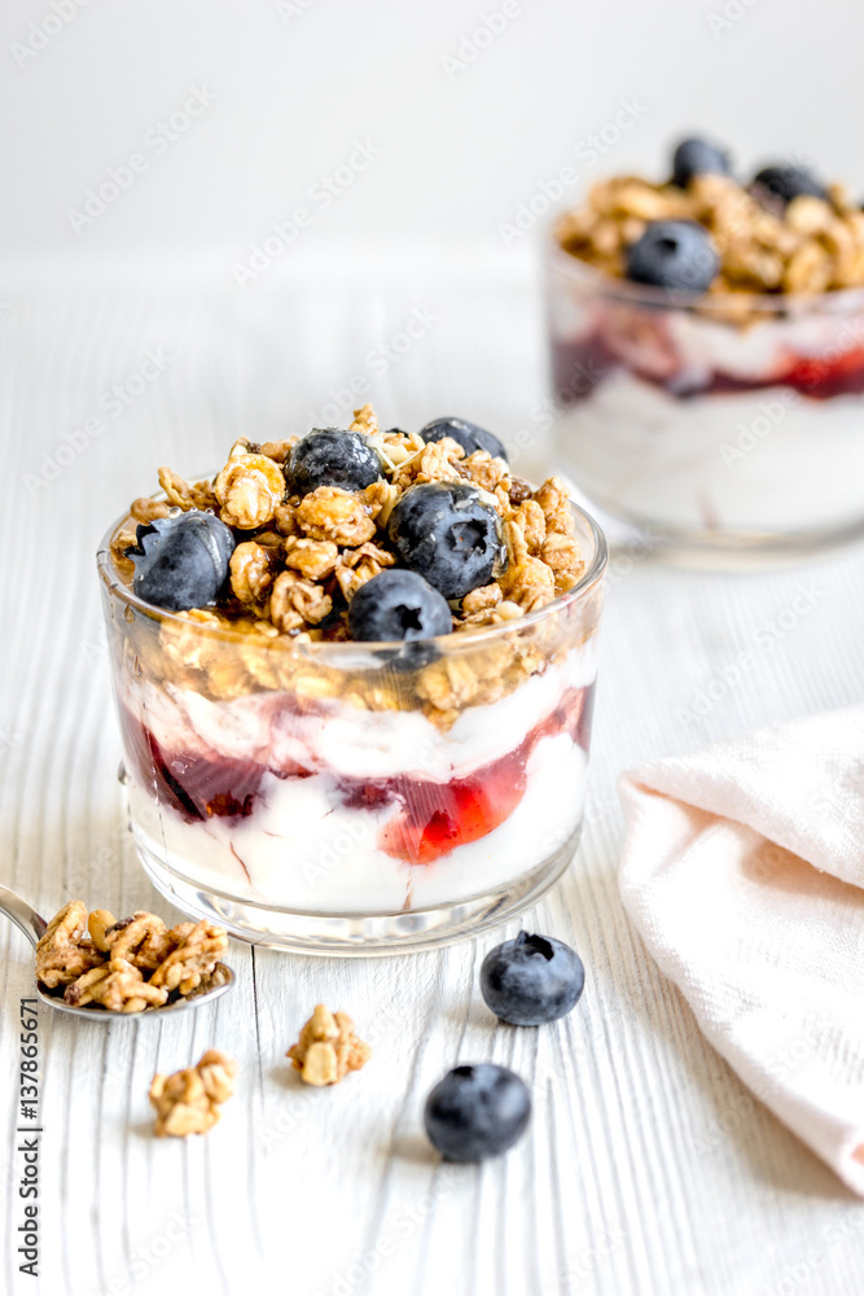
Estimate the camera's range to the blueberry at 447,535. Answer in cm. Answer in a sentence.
It's 33.4 cm away.
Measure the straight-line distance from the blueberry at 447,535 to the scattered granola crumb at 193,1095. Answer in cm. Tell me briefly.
~10.1 cm
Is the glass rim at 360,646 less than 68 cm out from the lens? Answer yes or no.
Yes
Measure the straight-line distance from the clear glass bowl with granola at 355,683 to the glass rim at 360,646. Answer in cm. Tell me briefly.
Straight line: 0.6 cm.
